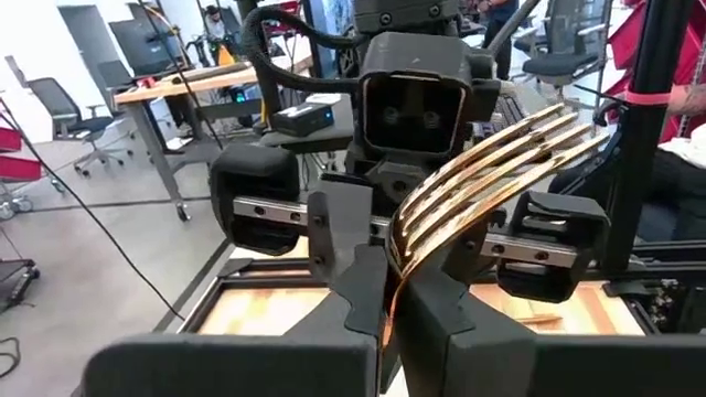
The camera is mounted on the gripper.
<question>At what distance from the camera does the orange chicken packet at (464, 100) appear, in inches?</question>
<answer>Not in view.</answer>
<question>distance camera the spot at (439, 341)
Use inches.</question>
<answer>2.4 inches.</answer>
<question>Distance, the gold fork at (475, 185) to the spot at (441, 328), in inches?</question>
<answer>1.7 inches.</answer>
